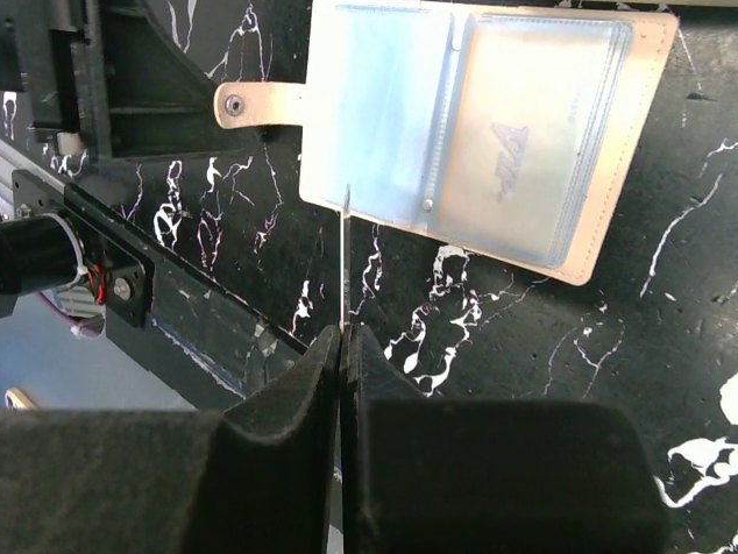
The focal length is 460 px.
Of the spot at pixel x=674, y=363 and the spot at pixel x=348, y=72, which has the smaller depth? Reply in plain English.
The spot at pixel x=674, y=363 is closer.
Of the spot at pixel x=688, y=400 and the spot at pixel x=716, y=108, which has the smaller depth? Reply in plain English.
The spot at pixel x=716, y=108 is closer.
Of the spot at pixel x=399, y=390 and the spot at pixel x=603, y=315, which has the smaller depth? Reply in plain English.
The spot at pixel x=399, y=390 is closer.
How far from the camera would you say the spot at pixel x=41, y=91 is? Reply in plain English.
Roughly 17.7 centimeters from the viewpoint.
